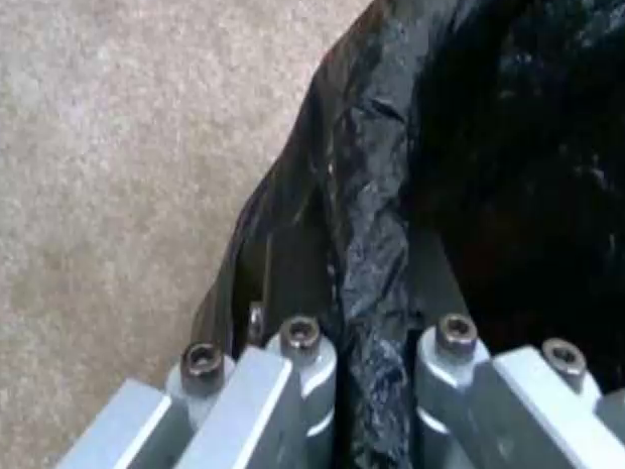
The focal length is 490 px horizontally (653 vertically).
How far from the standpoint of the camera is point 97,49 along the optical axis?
408 millimetres

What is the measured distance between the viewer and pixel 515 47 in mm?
175

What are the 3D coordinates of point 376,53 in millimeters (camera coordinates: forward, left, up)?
(118, -15, 32)

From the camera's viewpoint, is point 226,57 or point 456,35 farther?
point 226,57

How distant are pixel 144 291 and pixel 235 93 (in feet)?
0.59

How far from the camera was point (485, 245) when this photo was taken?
0.23 meters

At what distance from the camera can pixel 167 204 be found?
386mm

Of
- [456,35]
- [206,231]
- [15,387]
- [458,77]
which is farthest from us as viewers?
[206,231]

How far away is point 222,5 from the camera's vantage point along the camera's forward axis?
500mm

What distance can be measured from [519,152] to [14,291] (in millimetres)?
300

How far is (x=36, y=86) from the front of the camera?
370 mm

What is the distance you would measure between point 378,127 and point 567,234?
0.15 meters

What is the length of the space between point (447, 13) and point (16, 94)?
0.34 meters

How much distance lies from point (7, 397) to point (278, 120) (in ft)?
0.94

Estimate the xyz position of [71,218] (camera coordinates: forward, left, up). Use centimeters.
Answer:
(34.6, 17.1, 0.9)

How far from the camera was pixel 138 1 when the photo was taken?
0.45 m

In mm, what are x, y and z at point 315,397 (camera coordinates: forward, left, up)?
(86, 0, -21)

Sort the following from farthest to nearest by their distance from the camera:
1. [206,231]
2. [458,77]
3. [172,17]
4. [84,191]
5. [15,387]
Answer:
[172,17] > [206,231] > [84,191] > [15,387] > [458,77]

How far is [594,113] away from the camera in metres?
0.20

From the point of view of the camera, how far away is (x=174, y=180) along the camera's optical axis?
398 millimetres

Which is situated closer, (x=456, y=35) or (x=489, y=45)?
(x=456, y=35)

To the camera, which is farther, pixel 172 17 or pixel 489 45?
pixel 172 17

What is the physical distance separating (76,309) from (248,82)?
233 mm
